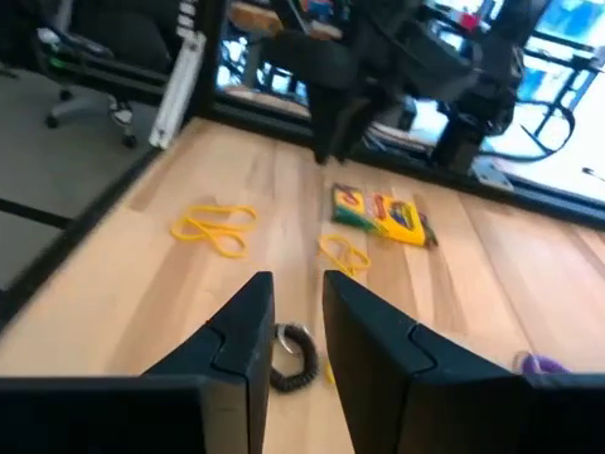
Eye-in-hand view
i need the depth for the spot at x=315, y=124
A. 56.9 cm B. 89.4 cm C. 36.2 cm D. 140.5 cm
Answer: C
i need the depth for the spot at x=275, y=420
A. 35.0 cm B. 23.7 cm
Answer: B
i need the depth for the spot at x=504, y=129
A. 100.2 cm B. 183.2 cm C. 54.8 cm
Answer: C
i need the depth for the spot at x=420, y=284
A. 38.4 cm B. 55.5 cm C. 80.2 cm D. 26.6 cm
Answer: A
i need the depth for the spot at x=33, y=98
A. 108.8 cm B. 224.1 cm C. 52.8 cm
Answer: B
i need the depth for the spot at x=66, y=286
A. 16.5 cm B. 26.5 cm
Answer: B
